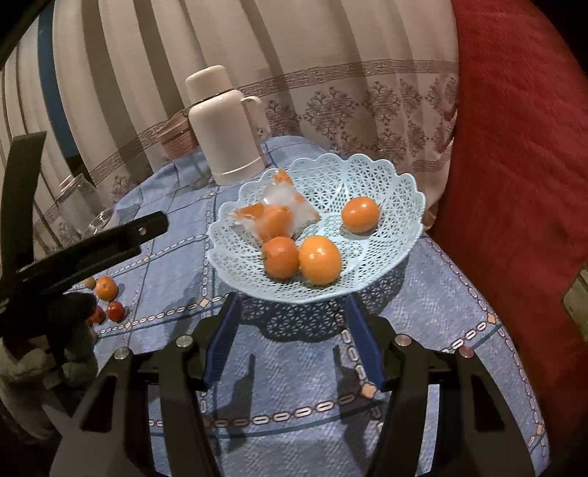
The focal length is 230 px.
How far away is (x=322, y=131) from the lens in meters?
0.596

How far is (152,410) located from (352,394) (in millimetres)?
178

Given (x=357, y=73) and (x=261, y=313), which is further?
(x=357, y=73)

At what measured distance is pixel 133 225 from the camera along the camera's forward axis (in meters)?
0.118

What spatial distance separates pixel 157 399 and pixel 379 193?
0.322 m

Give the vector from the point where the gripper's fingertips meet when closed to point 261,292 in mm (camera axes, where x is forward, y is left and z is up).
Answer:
(47, 25, -5)

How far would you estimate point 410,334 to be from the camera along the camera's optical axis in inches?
5.77

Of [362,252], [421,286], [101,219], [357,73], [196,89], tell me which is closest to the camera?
[421,286]

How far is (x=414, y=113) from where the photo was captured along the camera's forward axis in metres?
0.626

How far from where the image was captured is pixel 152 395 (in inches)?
5.77

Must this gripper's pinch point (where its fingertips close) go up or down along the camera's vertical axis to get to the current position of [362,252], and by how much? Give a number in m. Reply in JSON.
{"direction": "up", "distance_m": 0.024}

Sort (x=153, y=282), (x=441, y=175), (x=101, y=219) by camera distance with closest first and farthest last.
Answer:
(x=153, y=282)
(x=101, y=219)
(x=441, y=175)

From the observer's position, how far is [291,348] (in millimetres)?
168

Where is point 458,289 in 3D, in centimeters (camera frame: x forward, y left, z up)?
(16.2, -15.4, -4.5)

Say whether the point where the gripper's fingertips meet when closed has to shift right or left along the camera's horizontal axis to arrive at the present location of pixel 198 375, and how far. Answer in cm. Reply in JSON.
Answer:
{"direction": "left", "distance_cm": 3.2}

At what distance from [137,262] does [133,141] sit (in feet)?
1.509

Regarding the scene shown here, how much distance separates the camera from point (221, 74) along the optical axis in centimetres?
32.5

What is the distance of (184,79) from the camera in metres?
0.434

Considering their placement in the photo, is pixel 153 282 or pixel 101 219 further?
pixel 101 219

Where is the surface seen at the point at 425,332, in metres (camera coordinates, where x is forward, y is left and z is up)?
(0.144, -0.105, -0.072)

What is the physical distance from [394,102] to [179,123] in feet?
2.026

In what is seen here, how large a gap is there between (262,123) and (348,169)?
22.7 cm

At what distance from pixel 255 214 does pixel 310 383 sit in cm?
17.2

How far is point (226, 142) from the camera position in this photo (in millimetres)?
391

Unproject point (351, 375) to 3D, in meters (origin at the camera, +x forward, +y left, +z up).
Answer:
(0.137, -0.043, -0.097)

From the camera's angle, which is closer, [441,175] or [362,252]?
[362,252]

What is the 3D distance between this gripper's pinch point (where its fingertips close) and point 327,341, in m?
0.061
